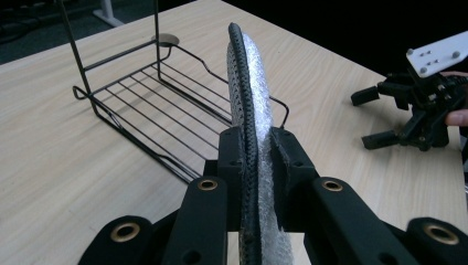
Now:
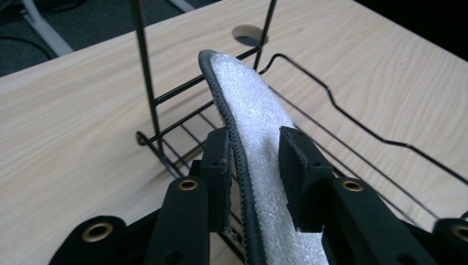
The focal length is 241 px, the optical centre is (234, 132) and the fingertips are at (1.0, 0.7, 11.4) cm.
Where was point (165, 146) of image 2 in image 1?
[97, 103]
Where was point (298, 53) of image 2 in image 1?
[201, 49]
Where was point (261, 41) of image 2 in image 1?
[156, 35]
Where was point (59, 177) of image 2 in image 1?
[21, 131]
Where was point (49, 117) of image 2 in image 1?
[9, 98]
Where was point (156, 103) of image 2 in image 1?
[84, 70]
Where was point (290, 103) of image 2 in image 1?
[192, 79]
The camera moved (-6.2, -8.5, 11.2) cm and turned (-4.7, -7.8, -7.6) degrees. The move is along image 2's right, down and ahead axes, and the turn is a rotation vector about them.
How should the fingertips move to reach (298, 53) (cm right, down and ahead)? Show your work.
Same point in image 1: (201, 49)
Lens distortion: small
Without the rotation = (201, 49) rotated by (4.7, 7.8, 7.6) degrees = (246, 25)
Disparity in x = 246 - 298 = -52 px
Pixels from centre = 246 - 234 = 12 px
Depth = (focal length * move right - pixels from centre * move ahead) / disparity = (241 * (-6.2) - 12 * 11.2) / (-52) = (-1494.2 - 134.4) / (-52) = -1628.6 / (-52) = 31.3 cm
Right of the camera = (x - centre x) * depth / focal length = (298 - 234) * 31.3 / 241 = 8.3 cm
Down from the camera = (y - centre y) * depth / focal length = (53 - 132) * 31.3 / 241 = -10.3 cm
Offset = (right, down, depth) - fingertips = (8.3, -10.3, 31.3) - (1.0, 0.7, 11.4) = (7.3, -11.0, 19.9) cm
Would the fingertips close on that exact spot? no
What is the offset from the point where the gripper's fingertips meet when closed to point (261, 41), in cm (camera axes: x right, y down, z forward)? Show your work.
Same point in image 1: (156, 35)
Lens distortion: small
Without the rotation = (156, 35) rotated by (4.7, 7.8, 7.6) degrees = (203, 7)
Disparity in x = 203 - 261 = -58 px
Pixels from centre = 203 - 234 = -31 px
Depth = (focal length * move right - pixels from centre * move ahead) / disparity = (241 * (-6.2) - (-31) * 11.2) / (-58) = (-1494.2 - (-347.2)) / (-58) = -1147 / (-58) = 19.8 cm
Right of the camera = (x - centre x) * depth / focal length = (261 - 234) * 19.8 / 241 = 2.2 cm
Down from the camera = (y - centre y) * depth / focal length = (41 - 132) * 19.8 / 241 = -7.5 cm
Offset = (right, down, depth) - fingertips = (2.2, -7.5, 19.8) - (1.0, 0.7, 11.4) = (1.2, -8.2, 8.4) cm
Would the fingertips close on that exact spot? no
